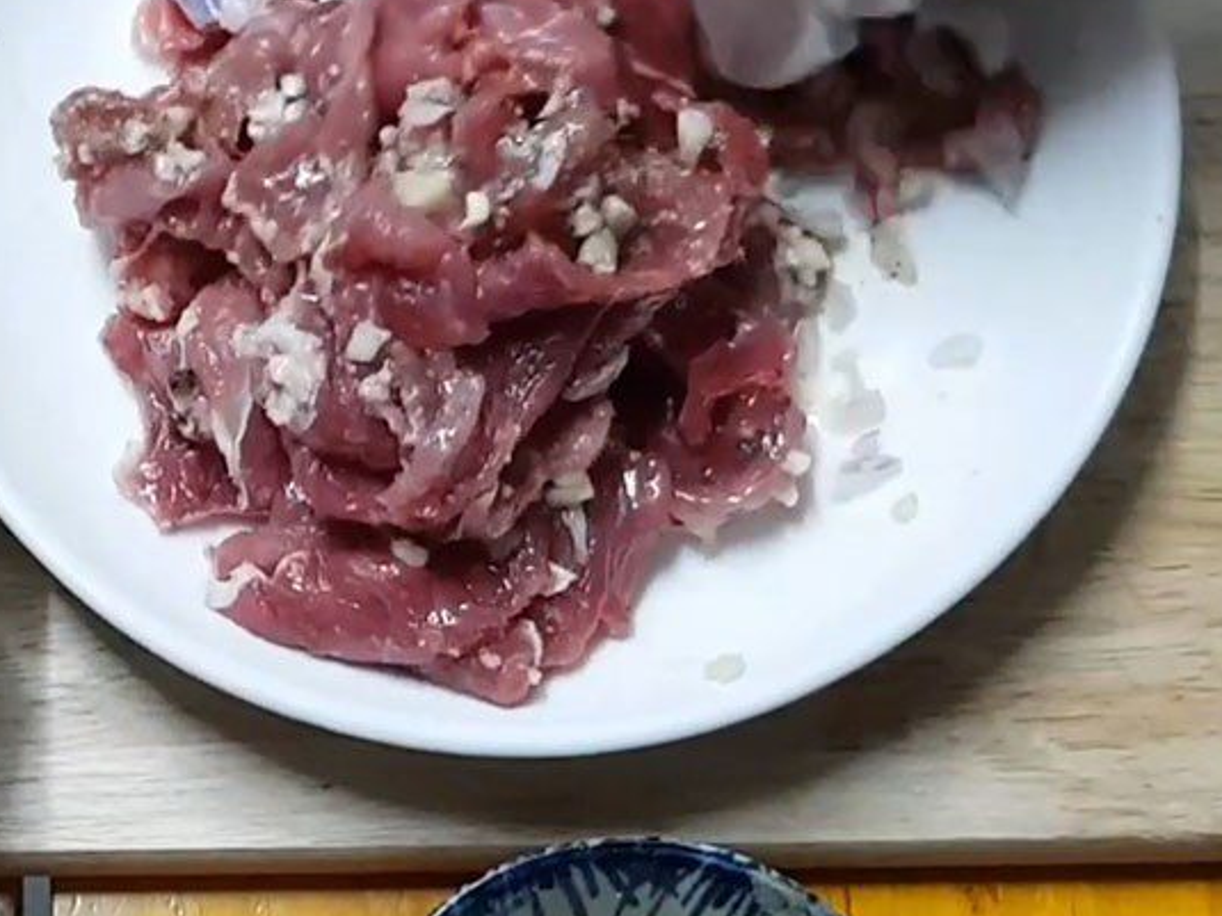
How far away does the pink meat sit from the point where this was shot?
54.5 centimeters.
